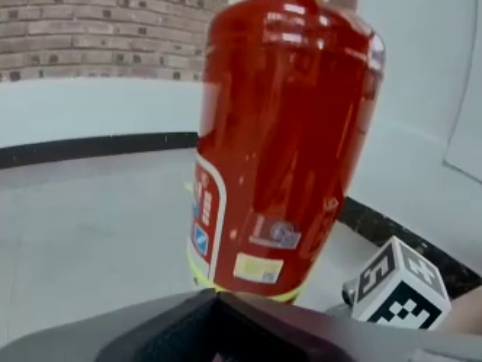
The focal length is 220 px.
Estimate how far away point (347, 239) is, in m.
0.585
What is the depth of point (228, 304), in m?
0.093
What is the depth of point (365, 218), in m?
0.586
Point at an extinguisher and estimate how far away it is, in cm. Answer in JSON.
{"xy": [293, 66], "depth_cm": 9.9}
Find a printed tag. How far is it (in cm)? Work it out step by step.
Location: (262, 271)
Edge pixels: (236, 265), (279, 273)
Span in the image = sqrt((279 - 236)^2 + (273 - 265)^2) = 44 px
Real span: about 3.2 cm
Distance = focal length * real span / span in the image = 220 * 3.2 / 44 = 16.0 cm
